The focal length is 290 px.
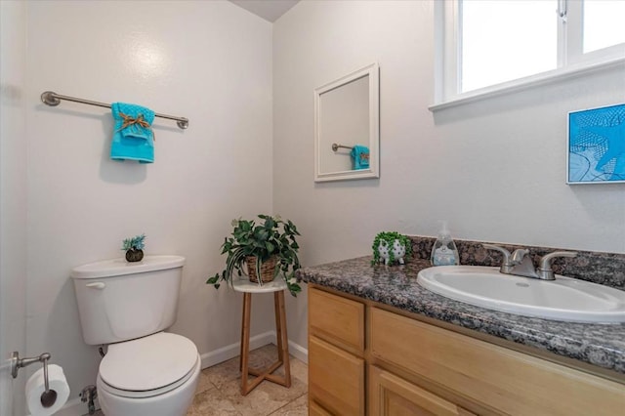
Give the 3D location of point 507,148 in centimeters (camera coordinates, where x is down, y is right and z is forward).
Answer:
(-22, 73, 108)

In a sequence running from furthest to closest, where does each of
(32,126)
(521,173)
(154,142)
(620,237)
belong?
(154,142)
(32,126)
(521,173)
(620,237)

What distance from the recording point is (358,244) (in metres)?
1.64

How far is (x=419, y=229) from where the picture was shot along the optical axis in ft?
4.43

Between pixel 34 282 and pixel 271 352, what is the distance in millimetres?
1456

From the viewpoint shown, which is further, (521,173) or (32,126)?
(32,126)

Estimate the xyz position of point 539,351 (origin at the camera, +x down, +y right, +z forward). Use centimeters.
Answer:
(29, 46, 58)

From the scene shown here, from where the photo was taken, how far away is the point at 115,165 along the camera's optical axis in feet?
5.23

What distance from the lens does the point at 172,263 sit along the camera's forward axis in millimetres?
1556

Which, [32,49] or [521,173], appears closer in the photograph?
[521,173]

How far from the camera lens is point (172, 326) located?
180cm

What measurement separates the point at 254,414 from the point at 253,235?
93 centimetres

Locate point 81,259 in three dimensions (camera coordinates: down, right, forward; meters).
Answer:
(0.26, -1.18, 1.49)

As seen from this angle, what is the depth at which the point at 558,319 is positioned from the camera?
2.06 ft

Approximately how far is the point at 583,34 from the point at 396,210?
2.96ft

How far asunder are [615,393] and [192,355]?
1.34 m

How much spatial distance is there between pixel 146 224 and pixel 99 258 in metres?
0.29

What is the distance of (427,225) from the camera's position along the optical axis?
4.34 feet

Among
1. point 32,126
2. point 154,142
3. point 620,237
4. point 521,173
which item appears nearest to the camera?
point 620,237

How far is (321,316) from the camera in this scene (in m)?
1.05

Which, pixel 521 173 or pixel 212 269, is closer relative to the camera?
pixel 521 173

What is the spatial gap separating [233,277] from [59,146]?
3.85 feet

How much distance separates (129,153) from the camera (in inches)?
61.1
